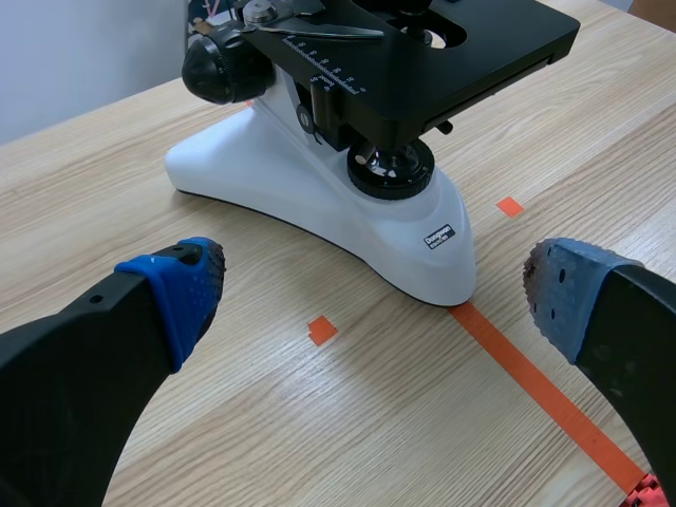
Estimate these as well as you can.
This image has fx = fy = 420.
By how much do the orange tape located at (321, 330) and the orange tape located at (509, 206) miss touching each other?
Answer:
approximately 7.6 inches
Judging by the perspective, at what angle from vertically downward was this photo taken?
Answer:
approximately 35°
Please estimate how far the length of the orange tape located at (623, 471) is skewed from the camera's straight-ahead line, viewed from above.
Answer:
approximately 33°
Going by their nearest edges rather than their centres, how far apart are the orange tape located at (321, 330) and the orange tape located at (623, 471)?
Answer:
approximately 3.5 inches
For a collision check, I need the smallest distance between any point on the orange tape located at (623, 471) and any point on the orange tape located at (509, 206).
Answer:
approximately 4.2 inches
